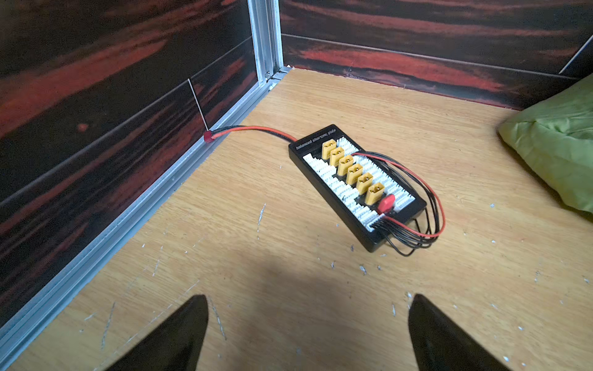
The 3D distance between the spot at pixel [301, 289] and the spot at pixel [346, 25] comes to 0.392 m.
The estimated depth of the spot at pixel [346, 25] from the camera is 0.355 m.
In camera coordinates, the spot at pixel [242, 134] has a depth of 0.281 m.
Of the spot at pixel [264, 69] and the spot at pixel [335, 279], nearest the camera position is the spot at pixel [335, 279].
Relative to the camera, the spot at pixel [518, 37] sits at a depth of 0.286 m.
